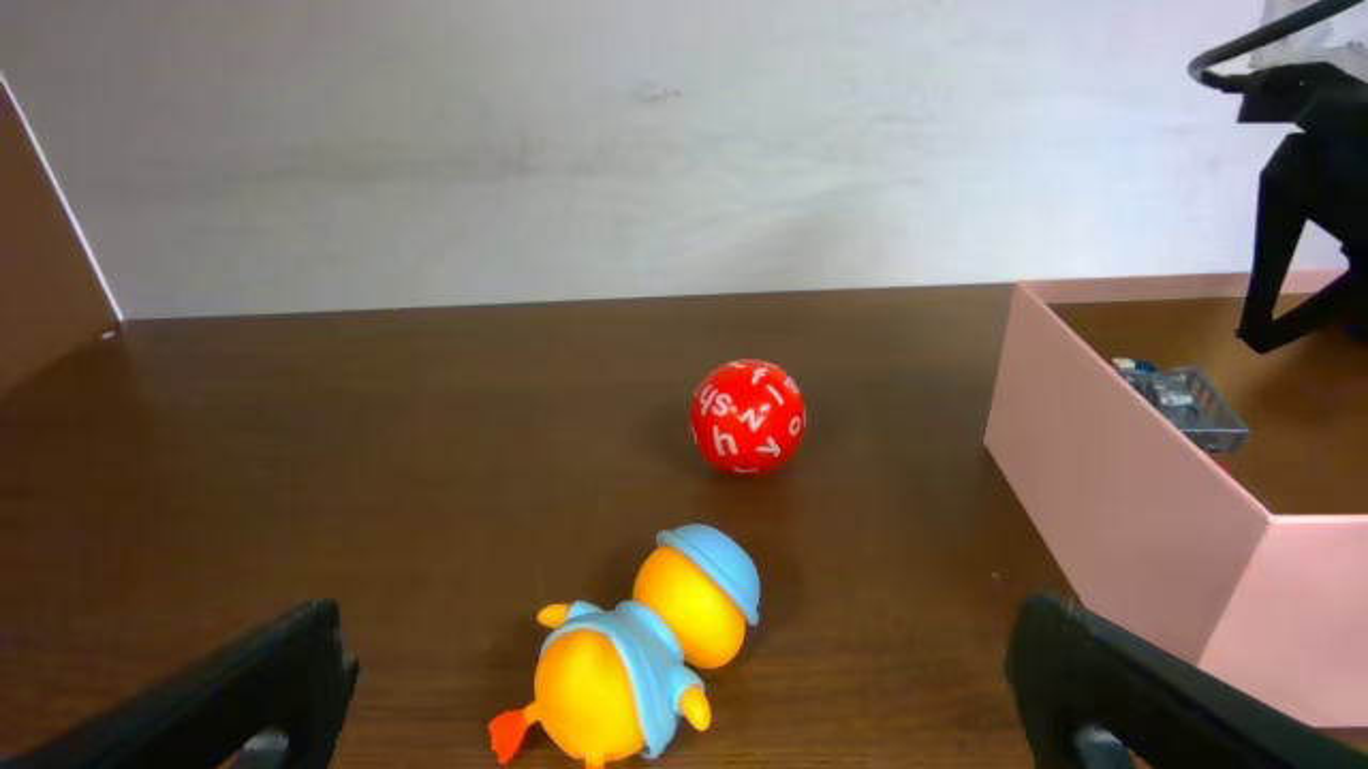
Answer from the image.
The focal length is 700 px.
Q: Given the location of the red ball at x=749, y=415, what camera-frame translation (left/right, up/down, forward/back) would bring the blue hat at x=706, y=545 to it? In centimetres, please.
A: 2.5 centimeters right, 5.1 centimeters up, 8.2 centimeters forward
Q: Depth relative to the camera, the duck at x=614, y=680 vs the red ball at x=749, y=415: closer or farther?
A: Closer
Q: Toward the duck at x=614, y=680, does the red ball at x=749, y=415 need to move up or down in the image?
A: Down
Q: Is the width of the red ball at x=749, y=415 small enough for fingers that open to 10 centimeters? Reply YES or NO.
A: YES
